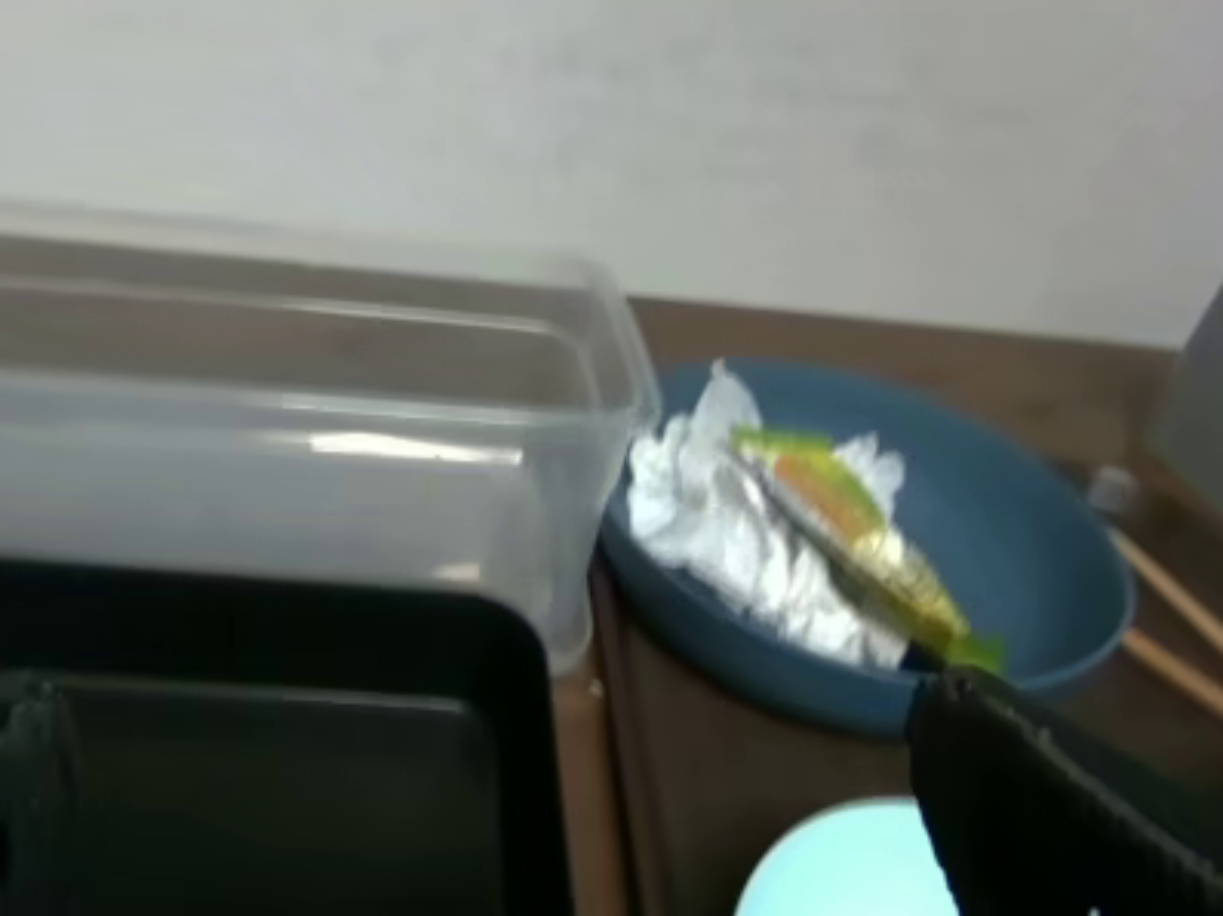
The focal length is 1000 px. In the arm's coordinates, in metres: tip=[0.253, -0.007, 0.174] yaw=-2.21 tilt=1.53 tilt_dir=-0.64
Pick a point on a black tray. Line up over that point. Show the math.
Black tray: pixel (318, 782)
Going straight down, the gripper lands: below the picture
Offset right in the picture ≈ -0.025 m
Offset up in the picture ≈ 0.136 m
Picture right, in the arm's axes = (cos(yaw), sin(yaw)) = (cos(-2.21), sin(-2.21)) = (-0.597, -0.803)
Picture up, in the arm's axes = (-sin(yaw), cos(yaw)) = (0.803, -0.597)
Move = offset right × picture right + offset up × picture up = -0.025 × (-0.597, -0.803) + 0.136 × (0.803, -0.597) = (0.124, -0.061) m
New position = tip + move = (0.253, -0.007) + (0.124, -0.061) = (0.377, -0.068) m
Length of the move = √(0.124² + (-0.061)²) = 0.138 m
Lined up already (within 0.02 m)? 0.138 ≥ 0.02, so no
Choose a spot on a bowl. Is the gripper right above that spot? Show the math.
Bowl: pixel (1009, 533)
Going straight down, the gripper lands: below the picture
Offset right in the picture ≈ 0.239 m
Offset up in the picture ≈ 0.265 m
Picture right, in the arm's axes = (cos(yaw), sin(yaw)) = (cos(-2.21), sin(-2.21)) = (-0.597, -0.803)
Picture up, in the arm's axes = (-sin(yaw), cos(yaw)) = (0.803, -0.597)
Move = offset right × picture right + offset up × picture up = 0.239 × (-0.597, -0.803) + 0.265 × (0.803, -0.597) = (0.070, -0.350) m
New position = tip + move = (0.253, -0.007) + (0.070, -0.350) = (0.323, -0.357) m
Length of the move = √(0.070² + (-0.350)²) = 0.357 m
Lined up (within 0.02 m)? 0.357 ≥ 0.02, so no
